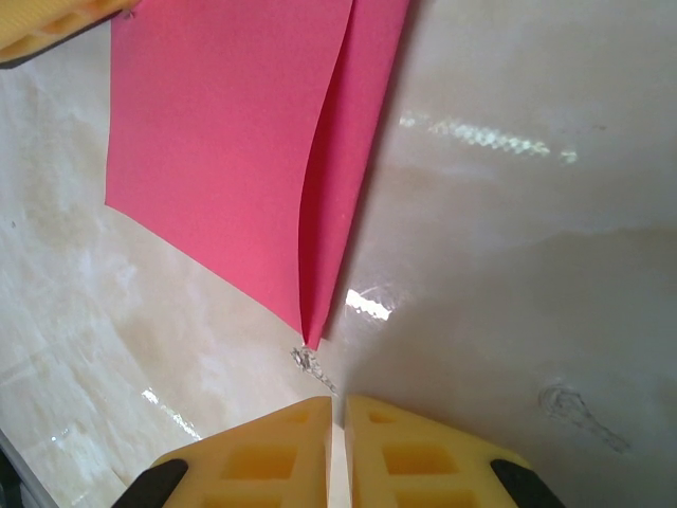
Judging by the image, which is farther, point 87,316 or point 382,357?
point 87,316

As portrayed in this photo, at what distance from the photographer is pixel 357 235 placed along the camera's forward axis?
81mm

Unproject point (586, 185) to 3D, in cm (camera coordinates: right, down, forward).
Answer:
(3.5, -1.0, 5.8)

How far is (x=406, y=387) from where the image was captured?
0.08m

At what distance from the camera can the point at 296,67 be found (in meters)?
0.08

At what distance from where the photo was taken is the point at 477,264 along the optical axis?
0.226ft

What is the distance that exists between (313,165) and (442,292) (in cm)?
3.5

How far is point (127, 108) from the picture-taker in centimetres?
11.6

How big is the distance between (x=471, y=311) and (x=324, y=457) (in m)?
0.03

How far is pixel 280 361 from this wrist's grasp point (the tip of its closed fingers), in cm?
2.0

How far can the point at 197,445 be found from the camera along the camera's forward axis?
0.07 m

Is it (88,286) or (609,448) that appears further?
(88,286)

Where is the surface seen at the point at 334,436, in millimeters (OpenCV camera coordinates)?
(-1, 42, 97)

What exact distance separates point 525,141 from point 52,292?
0.20 m

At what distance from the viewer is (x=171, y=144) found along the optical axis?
10.8 cm

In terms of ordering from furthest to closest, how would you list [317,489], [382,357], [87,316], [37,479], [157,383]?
[37,479]
[87,316]
[157,383]
[382,357]
[317,489]

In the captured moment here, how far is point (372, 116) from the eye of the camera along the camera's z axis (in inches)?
2.89

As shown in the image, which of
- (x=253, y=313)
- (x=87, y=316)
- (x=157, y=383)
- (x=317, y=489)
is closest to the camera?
(x=317, y=489)

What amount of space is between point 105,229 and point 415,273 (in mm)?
113

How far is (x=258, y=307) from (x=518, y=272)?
0.06 meters

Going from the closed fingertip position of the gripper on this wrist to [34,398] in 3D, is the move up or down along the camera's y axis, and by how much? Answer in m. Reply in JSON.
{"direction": "down", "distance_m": 0.042}

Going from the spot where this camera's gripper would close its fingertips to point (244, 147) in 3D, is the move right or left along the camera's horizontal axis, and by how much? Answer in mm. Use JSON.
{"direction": "left", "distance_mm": 22}

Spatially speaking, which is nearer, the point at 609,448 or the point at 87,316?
the point at 609,448

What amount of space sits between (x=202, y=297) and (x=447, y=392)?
0.234 ft

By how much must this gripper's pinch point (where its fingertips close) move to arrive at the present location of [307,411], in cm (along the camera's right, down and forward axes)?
(-0.7, -0.6, -1.2)

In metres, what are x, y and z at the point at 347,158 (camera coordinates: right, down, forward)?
(0.002, -0.019, 0.078)

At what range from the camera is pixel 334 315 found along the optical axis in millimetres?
89
